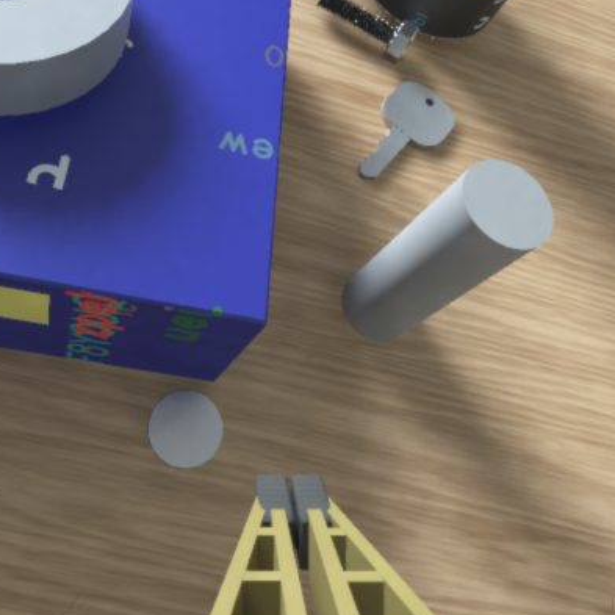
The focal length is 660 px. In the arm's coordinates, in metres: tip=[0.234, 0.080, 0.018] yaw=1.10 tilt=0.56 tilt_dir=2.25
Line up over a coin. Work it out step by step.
Coin: at (185, 429)
Spot straight below the gripper: (209, 518)
Offset right in the picture ≈ -0.008 m
Offset up in the picture ≈ 0.023 m
Picture right, in the arm's axes = (cos(yaw), sin(yaw)) = (cos(1.10), sin(1.10)) = (0.454, 0.891)
Picture up, in the arm's axes = (-sin(yaw), cos(yaw)) = (-0.891, 0.454)
Move = offset right * picture right + offset up * picture up = -0.008 * (0.454, 0.891) + 0.023 * (-0.891, 0.454) = (-0.024, 0.003) m
New position = tip + move = (0.234, 0.080) + (-0.024, 0.003) = (0.210, 0.083) m
Distance to move = sqrt((-0.024)^2 + 0.003^2) = 0.024 m
Lined up already (within 0.02 m)? 0.024 >= 0.02, so no
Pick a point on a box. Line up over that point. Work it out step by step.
Box: at (77, 185)
Spot straight below the gripper: (209, 518)
Offset right in the picture ≈ -0.045 m
Offset up in the picture ≈ 0.067 m
Picture right, in the arm's axes = (cos(yaw), sin(yaw)) = (cos(1.10), sin(1.10)) = (0.454, 0.891)
Picture up, in the arm's axes = (-sin(yaw), cos(yaw)) = (-0.891, 0.454)
Move = offset right * picture right + offset up * picture up = -0.045 * (0.454, 0.891) + 0.067 * (-0.891, 0.454) = (-0.080, -0.010) m
New position = tip + move = (0.234, 0.080) + (-0.080, -0.010) = (0.154, 0.070) m
Distance to move = sqrt((-0.080)^2 + (-0.010)^2) = 0.081 m
Lined up already (within 0.02 m)? 0.081 >= 0.02, so no
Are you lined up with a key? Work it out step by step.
Key: at (409, 125)
Spot straight below the gripper: (209, 518)
Offset right in the picture ≈ 0.077 m
Offset up in the picture ≈ 0.142 m
Picture right, in the arm's axes = (cos(yaw), sin(yaw)) = (cos(1.10), sin(1.10)) = (0.454, 0.891)
Picture up, in the arm's axes = (-sin(yaw), cos(yaw)) = (-0.891, 0.454)
Move = offset right * picture right + offset up * picture up = 0.077 * (0.454, 0.891) + 0.142 * (-0.891, 0.454) = (-0.092, 0.133) m
New position = tip + move = (0.234, 0.080) + (-0.092, 0.133) = (0.142, 0.213) m
Distance to move = sqrt((-0.092)^2 + 0.133^2) = 0.162 m
Lined up (within 0.02 m)? 0.162 >= 0.02, so no
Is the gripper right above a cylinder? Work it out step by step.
Cylinder: at (449, 249)
Spot straight below the gripper: (209, 518)
Offset right in the picture ≈ 0.047 m
Offset up in the picture ≈ 0.058 m
Picture right, in the arm's axes = (cos(yaw), sin(yaw)) = (cos(1.10), sin(1.10)) = (0.454, 0.891)
Picture up, in the arm's axes = (-sin(yaw), cos(yaw)) = (-0.891, 0.454)
Move = offset right * picture right + offset up * picture up = 0.047 * (0.454, 0.891) + 0.058 * (-0.891, 0.454) = (-0.030, 0.068) m
New position = tip + move = (0.234, 0.080) + (-0.030, 0.068) = (0.204, 0.148) m
Distance to move = sqrt((-0.030)^2 + 0.068^2) = 0.074 m
Lined up (within 0.02 m)? 0.074 >= 0.02, so no
